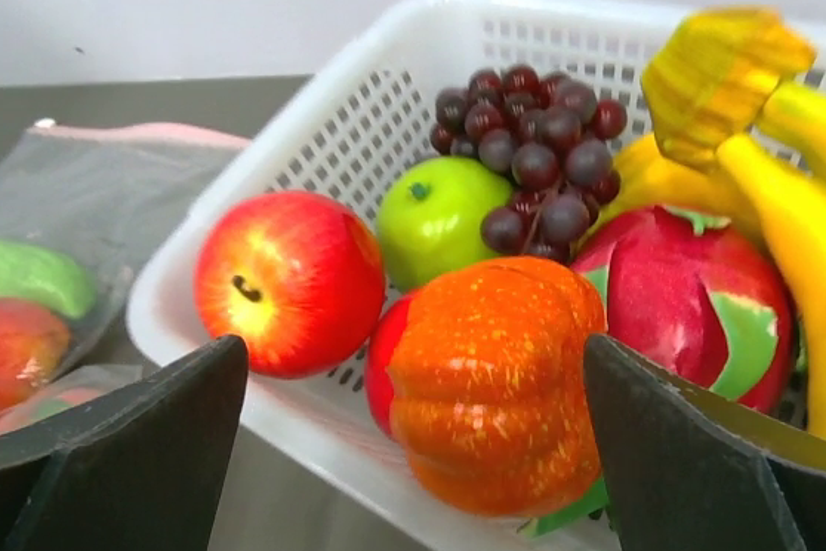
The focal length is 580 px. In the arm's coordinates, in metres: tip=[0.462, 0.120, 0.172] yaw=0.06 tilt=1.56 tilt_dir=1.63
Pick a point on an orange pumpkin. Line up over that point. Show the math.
Orange pumpkin: pixel (490, 419)
Going straight down, the gripper lands at: (422, 367)
Offset right in the image ≈ 0.017 m
Offset up in the image ≈ -0.015 m
Image right, in the arm's axes = (cos(yaw), sin(yaw)) = (cos(0.06), sin(0.06)) = (0.998, 0.060)
Image up, in the arm's axes = (-sin(yaw), cos(yaw)) = (-0.060, 0.998)
Move = offset right × image right + offset up × image up = 0.017 × (0.998, 0.060) + (-0.015) × (-0.060, 0.998) = (0.018, -0.014) m
Target = tip + move = (0.462, 0.120) + (0.018, -0.014) = (0.480, 0.106) m
Length of the move = √(0.018² + (-0.014)²) = 0.023 m
Lined up before the move (within 0.02 m)? 0.023 ≥ 0.02, so no
